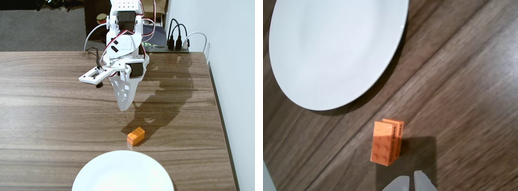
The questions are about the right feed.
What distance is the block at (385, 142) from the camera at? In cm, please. Roughly 13.5 cm.
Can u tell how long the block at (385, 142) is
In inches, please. It comes to about 1.6 in.
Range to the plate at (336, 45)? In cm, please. It's roughly 18.8 cm from the lens.
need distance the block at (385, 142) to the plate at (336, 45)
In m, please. I get 0.130 m.
